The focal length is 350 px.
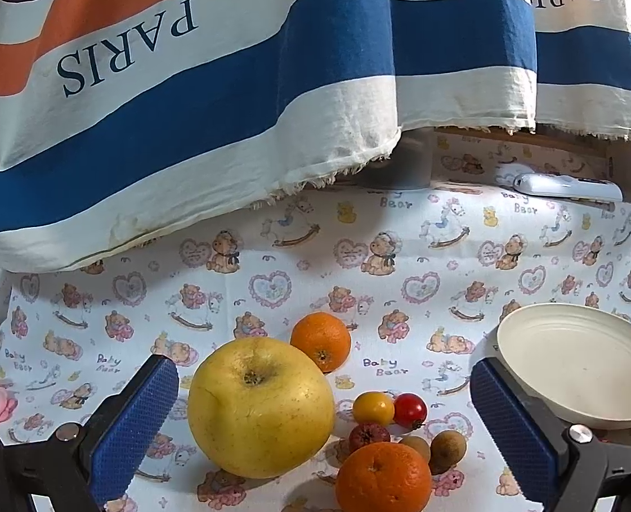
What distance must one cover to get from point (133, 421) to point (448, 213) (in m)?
0.278

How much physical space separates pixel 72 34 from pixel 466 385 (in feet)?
1.411

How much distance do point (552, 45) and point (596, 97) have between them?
8.8cm

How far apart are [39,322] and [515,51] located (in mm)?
496

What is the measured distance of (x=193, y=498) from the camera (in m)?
0.160

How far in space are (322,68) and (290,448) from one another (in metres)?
0.202

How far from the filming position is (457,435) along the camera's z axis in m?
0.181

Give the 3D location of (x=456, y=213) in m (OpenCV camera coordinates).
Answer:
(0.123, -0.037, 0.284)

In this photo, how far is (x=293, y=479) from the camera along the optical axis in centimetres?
17.9

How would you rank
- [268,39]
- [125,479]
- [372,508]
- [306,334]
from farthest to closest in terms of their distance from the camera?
[306,334] → [268,39] → [372,508] → [125,479]

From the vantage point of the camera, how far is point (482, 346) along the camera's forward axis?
0.306 m

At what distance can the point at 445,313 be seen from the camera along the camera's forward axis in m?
0.316

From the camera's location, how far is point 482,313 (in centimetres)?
31.9

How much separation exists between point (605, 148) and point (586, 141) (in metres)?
0.076

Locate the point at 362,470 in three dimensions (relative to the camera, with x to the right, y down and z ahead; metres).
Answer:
(0.023, 0.107, 0.148)

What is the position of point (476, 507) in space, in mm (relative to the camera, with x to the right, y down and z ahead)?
(92, 146, 144)

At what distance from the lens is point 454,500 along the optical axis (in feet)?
0.500

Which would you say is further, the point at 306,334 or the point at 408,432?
the point at 306,334

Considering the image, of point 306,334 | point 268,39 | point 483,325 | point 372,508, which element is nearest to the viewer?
point 372,508

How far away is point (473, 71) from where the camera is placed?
21.0cm

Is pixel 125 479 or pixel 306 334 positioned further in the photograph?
pixel 306 334

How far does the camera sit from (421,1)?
20.5 cm

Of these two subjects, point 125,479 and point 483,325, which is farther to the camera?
point 483,325
